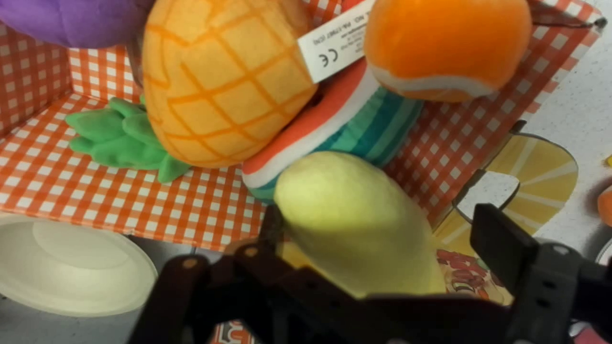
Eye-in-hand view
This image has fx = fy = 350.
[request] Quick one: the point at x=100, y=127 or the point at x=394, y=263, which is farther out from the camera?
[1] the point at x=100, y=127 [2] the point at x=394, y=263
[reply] [1] the point at x=100, y=127
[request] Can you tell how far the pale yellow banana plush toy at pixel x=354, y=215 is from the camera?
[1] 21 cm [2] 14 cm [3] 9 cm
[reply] [2] 14 cm
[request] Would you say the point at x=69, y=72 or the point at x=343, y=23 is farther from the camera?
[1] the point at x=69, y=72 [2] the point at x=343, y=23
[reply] [1] the point at x=69, y=72
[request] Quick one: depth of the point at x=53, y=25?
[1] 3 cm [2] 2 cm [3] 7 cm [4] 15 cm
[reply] [4] 15 cm
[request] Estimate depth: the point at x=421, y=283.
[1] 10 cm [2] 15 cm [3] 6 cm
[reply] [2] 15 cm
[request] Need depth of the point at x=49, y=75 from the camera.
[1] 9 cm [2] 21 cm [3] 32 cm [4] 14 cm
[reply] [2] 21 cm
